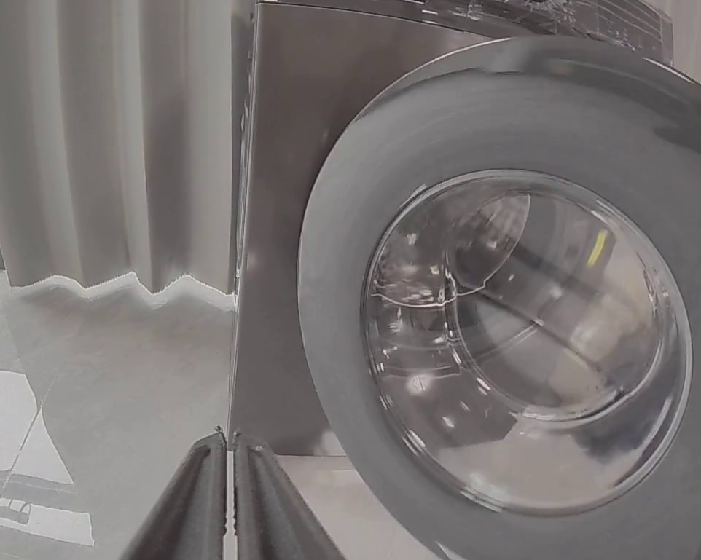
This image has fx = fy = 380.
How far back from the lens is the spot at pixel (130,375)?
I'd say 74.3 centimeters.
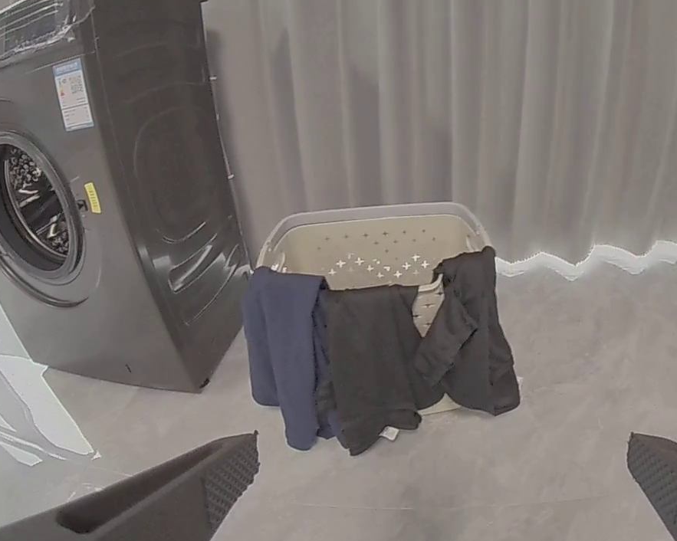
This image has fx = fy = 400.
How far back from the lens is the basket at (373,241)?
I'd say 83.4 centimeters.
